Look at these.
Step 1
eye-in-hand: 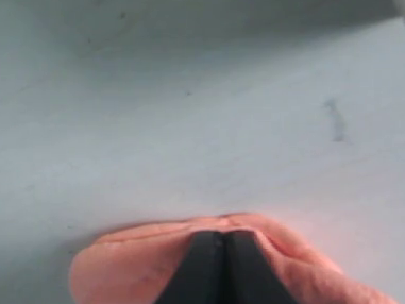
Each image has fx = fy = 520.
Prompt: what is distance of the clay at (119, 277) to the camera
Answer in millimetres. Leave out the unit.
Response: 113

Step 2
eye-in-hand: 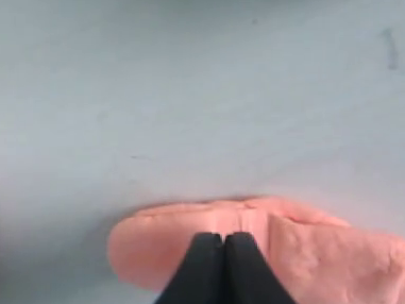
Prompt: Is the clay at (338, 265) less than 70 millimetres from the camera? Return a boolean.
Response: False

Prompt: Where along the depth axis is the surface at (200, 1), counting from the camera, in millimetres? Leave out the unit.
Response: 120

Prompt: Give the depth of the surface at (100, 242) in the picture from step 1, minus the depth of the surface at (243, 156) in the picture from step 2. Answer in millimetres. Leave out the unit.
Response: -24

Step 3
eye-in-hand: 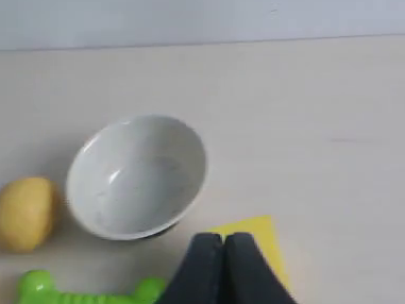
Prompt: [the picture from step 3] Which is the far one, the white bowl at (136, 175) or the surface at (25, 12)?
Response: surface at (25, 12)

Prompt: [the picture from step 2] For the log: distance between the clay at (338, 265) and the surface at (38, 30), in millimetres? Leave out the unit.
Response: 95

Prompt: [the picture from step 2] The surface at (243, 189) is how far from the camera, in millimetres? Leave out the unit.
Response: 141

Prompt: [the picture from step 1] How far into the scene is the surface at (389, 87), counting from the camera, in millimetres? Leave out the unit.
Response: 87

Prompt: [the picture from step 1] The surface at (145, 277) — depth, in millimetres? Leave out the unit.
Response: 112

